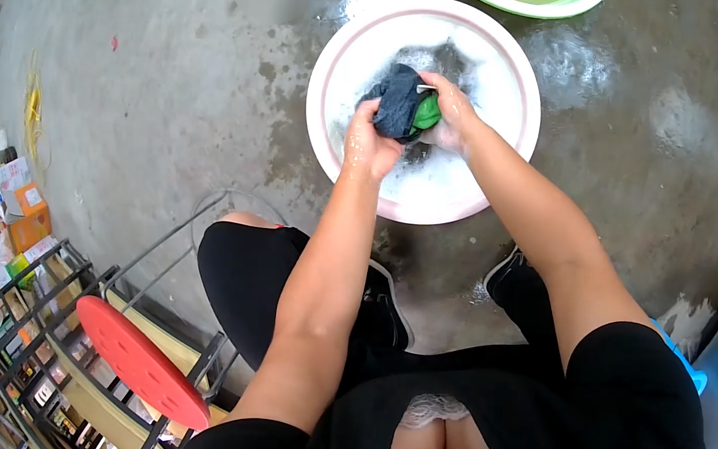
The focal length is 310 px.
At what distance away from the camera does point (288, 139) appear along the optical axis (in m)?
0.623

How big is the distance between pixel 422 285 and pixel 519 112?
1.465ft

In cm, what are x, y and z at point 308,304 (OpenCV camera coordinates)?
(-5.8, 9.0, 34.1)

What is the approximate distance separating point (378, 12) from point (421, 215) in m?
0.332

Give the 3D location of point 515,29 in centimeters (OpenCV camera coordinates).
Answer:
(28.6, -36.8, 44.7)

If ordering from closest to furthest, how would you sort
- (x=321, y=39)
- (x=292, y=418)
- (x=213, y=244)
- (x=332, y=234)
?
(x=292, y=418)
(x=332, y=234)
(x=213, y=244)
(x=321, y=39)

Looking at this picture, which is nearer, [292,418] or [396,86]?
[292,418]

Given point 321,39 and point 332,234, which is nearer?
point 332,234

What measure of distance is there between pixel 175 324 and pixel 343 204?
4.018 feet

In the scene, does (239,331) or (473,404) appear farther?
(239,331)

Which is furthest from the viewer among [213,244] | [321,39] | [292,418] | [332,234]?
[321,39]

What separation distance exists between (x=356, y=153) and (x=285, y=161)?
310mm

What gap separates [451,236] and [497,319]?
295mm

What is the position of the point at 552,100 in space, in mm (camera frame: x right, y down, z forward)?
(375, -242, 489)

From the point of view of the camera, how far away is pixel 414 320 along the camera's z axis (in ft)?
2.513

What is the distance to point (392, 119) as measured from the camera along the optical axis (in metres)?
0.389

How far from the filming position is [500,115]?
0.422m

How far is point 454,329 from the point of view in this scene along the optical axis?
75.9 cm

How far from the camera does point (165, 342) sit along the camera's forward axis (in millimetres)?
849

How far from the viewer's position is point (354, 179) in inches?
14.95

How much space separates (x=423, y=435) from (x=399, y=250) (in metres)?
0.479

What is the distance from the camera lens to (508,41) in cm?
34.5

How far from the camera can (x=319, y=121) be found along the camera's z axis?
46.6 centimetres
